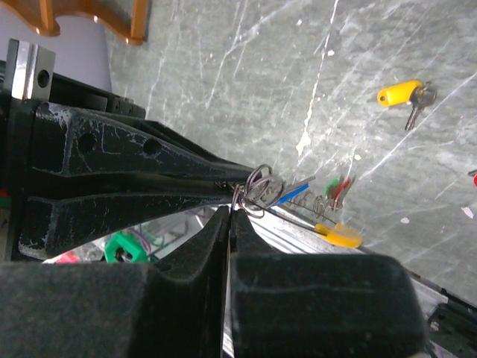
The yellow key located at <395, 95> has a width of 0.022 m.
Seen from the camera, the yellow key located at <395, 95> lies at a depth of 0.344 m.
